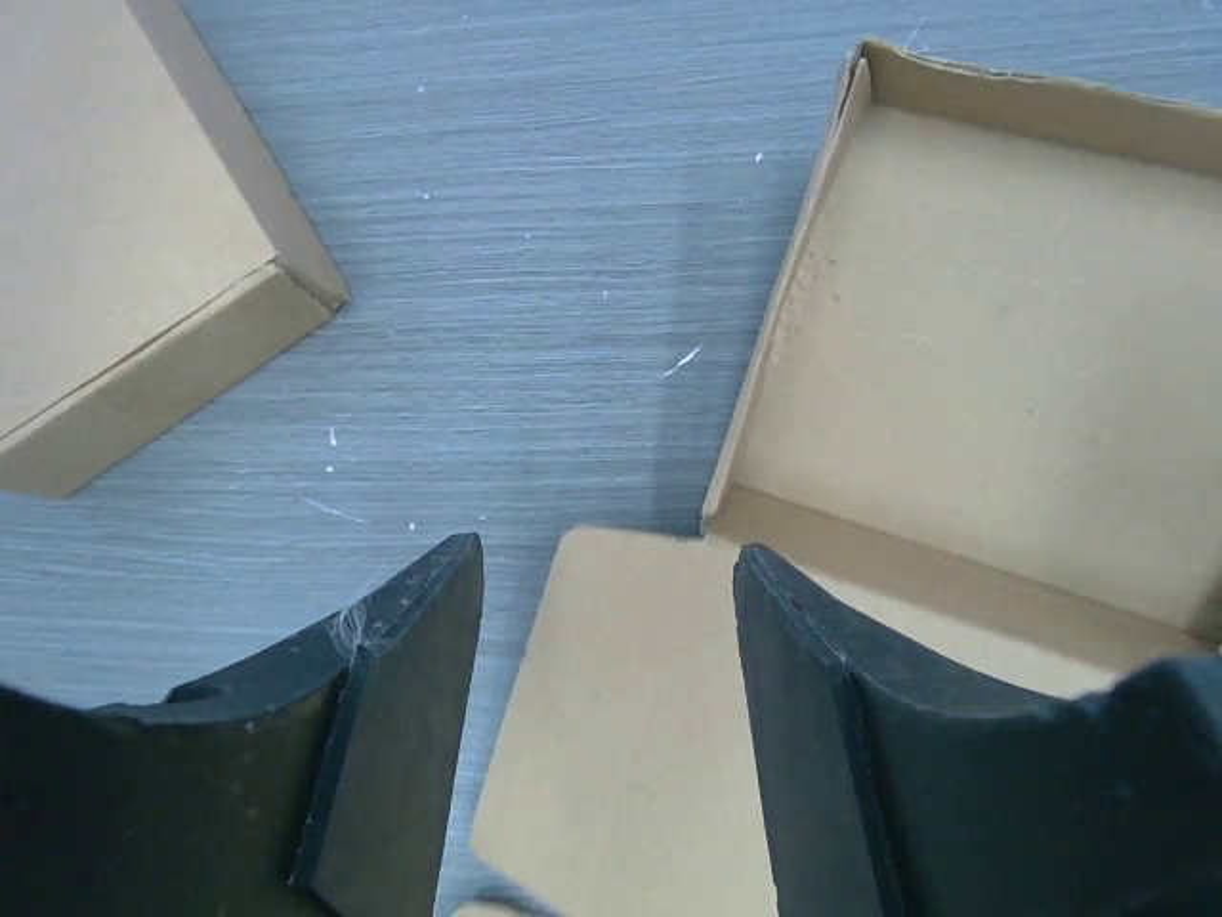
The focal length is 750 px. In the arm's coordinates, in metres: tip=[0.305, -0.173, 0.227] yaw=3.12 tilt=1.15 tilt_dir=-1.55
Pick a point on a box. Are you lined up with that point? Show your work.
Box: pixel (978, 438)
Going straight down, the gripper lands at: (642, 614)
Offset right in the image ≈ 0.159 m
Offset up in the image ≈ 0.081 m
Image right, in the arm's axes = (cos(yaw), sin(yaw)) = (cos(3.12), sin(3.12)) = (-1.000, 0.022)
Image up, in the arm's axes = (-sin(yaw), cos(yaw)) = (-0.022, -1.000)
Move = offset right * image right + offset up * image up = 0.159 * (-1.000, 0.022) + 0.081 * (-0.022, -1.000) = (-0.161, -0.078) m
Goal = tip + move = (0.305, -0.173) + (-0.161, -0.078) = (0.144, -0.251) m
Length of the move = sqrt((-0.161)^2 + (-0.078)^2) = 0.179 m
Lined up (within 0.02 m)? 0.179 >= 0.02, so no
